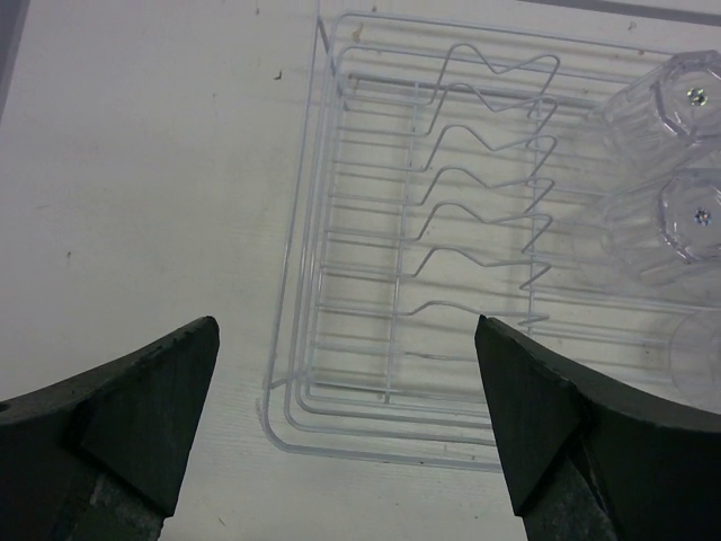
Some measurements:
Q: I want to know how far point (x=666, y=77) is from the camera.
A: It's about 11.4 inches away.
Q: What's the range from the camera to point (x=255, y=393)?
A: I'd estimate 14.0 inches.
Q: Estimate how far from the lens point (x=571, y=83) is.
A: Somewhere near 15.9 inches.
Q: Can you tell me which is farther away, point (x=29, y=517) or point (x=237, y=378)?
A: Point (x=237, y=378) is further.
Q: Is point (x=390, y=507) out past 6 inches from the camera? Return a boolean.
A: True
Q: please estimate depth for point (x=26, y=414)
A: 2.8 inches, roughly.
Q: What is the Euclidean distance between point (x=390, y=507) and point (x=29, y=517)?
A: Around 12.9 inches.
